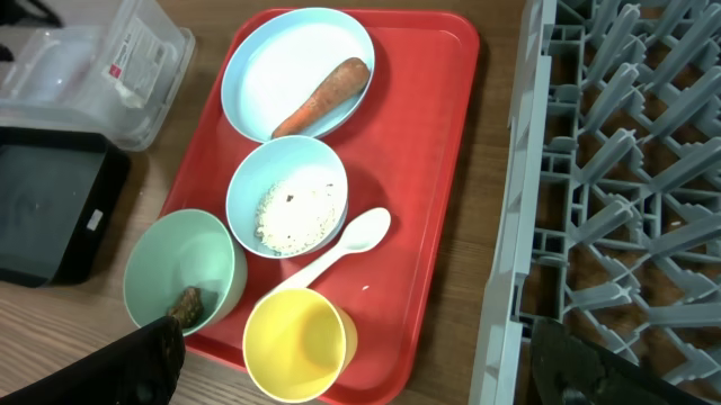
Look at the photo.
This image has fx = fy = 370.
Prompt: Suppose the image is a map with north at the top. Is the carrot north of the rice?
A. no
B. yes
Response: B

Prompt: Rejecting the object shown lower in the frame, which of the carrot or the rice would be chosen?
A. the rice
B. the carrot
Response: B

